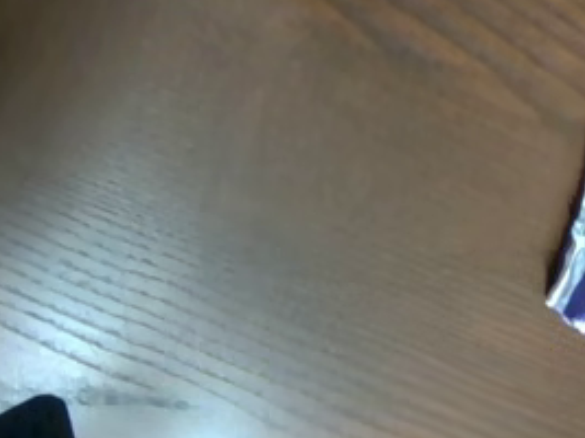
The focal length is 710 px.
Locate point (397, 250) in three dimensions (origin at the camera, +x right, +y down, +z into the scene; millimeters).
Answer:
(50, 15, 333)

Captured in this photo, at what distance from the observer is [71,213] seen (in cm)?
32.3

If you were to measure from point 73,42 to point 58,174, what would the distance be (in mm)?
55

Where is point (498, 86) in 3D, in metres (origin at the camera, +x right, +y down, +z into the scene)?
(0.097, -0.062, 0.322)

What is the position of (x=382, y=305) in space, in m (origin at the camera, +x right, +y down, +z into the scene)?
(0.043, 0.041, 0.338)

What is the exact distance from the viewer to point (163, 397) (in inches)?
13.35

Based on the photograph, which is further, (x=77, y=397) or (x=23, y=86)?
(x=77, y=397)

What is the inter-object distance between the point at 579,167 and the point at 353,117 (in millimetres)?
114

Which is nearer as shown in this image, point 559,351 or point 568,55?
point 568,55

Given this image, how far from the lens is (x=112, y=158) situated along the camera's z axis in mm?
320

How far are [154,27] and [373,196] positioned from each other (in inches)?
4.71

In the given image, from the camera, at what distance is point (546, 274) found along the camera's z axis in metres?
0.339

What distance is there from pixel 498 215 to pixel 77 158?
19.0 cm

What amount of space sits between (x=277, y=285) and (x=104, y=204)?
0.271 ft

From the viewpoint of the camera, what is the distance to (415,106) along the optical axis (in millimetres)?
322

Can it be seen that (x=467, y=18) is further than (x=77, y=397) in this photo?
No

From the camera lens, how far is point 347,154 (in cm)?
32.4

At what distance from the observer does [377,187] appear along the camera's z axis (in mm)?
328

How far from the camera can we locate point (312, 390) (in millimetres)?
343

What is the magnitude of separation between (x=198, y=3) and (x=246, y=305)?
0.442 ft

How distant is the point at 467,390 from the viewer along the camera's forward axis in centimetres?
34.7
